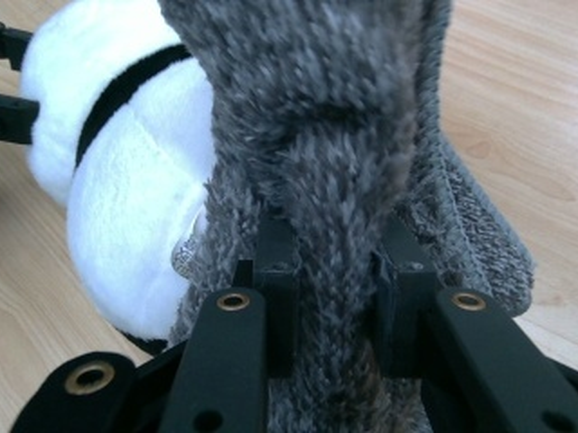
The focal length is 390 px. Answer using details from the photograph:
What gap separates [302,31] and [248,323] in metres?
0.052

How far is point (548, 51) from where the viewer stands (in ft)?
0.867

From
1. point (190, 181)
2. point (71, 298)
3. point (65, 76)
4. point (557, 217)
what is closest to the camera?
point (190, 181)

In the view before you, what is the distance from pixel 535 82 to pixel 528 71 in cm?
1.0

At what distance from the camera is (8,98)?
19.4cm

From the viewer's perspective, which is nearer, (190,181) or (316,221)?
(316,221)

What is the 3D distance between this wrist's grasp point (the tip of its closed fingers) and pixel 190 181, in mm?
60

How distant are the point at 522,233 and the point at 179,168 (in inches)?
7.33

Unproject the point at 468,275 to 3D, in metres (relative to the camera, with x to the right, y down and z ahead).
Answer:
(0.056, 0.018, 0.120)

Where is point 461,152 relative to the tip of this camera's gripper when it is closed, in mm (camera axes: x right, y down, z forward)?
(97, -47, 132)

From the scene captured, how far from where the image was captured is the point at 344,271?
0.081m

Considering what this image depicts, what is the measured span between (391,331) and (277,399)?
0.035 metres

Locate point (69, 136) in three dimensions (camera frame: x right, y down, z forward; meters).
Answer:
(-0.106, -0.039, 0.190)

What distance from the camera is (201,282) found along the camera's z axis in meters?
0.102

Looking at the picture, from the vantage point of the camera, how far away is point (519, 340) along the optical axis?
0.060 metres

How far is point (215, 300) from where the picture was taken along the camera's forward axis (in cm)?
7.1

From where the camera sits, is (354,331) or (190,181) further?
(190,181)

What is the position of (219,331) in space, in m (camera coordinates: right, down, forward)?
(-0.011, 0.018, 0.063)

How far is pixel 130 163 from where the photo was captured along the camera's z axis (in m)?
0.149

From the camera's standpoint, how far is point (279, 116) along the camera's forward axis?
7.9cm

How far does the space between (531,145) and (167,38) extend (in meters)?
0.216

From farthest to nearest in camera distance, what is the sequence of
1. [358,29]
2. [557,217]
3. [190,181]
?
[557,217] → [190,181] → [358,29]

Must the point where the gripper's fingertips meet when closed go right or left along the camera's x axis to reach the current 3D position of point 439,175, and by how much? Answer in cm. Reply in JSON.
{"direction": "right", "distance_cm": 3.1}

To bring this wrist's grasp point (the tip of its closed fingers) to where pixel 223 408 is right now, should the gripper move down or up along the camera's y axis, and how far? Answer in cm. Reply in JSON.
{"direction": "down", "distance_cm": 1.7}

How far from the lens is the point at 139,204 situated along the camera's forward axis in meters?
0.146

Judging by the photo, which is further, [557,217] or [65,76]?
[557,217]
